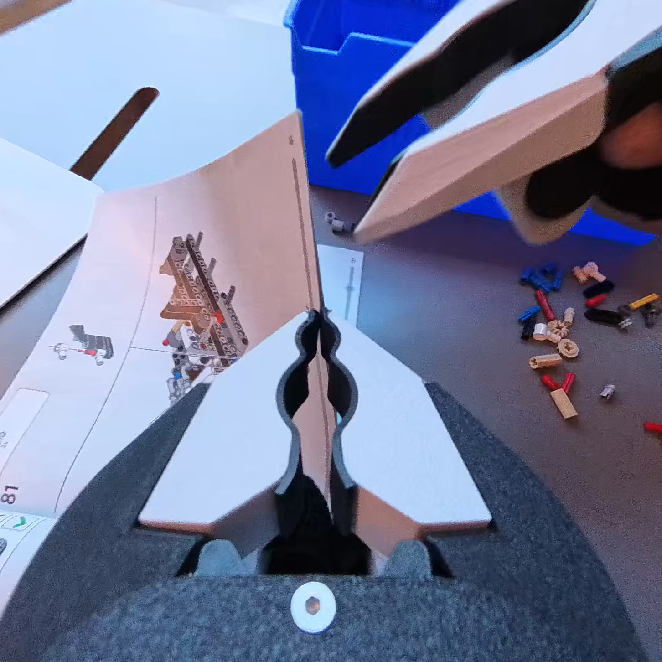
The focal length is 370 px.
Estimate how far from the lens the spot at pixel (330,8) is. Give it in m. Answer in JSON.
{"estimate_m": 0.303}

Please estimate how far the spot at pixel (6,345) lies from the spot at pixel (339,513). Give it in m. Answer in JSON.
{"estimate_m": 0.223}

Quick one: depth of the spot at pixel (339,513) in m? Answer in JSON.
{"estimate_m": 0.079}

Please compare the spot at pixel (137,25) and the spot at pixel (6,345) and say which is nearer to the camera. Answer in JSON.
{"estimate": "spot at pixel (6,345)"}

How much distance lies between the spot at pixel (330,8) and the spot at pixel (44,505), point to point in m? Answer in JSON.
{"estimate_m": 0.383}

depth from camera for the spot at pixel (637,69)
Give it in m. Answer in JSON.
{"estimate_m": 0.083}

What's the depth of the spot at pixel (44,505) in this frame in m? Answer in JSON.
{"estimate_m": 0.158}

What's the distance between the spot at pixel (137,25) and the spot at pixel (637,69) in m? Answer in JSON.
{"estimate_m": 0.473}

